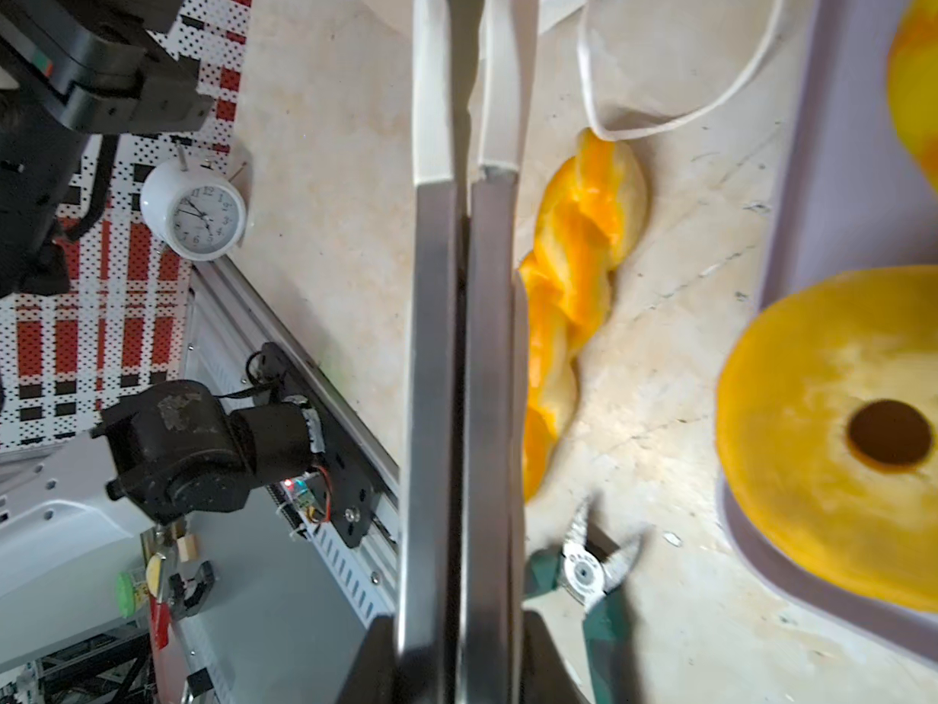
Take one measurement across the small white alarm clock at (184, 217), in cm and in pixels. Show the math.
Actual span ~ 8.1 cm
Opposite edges: (162, 241), (223, 176)
Span in the image = sqrt((223 - 162)**2 + (241 - 176)**2) = 89 px
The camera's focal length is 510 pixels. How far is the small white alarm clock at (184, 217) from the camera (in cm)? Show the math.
Depth = focal length * actual span / span in the image = 510 * 8.1 / 89 = 46.4 cm
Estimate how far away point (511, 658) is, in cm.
7.7
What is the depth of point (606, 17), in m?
0.24
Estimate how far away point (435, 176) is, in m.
0.09
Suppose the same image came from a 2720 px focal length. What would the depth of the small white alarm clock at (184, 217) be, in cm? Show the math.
Depth = focal length * actual span / span in the image = 2720 * 8.1 / 89 = 247.6 cm
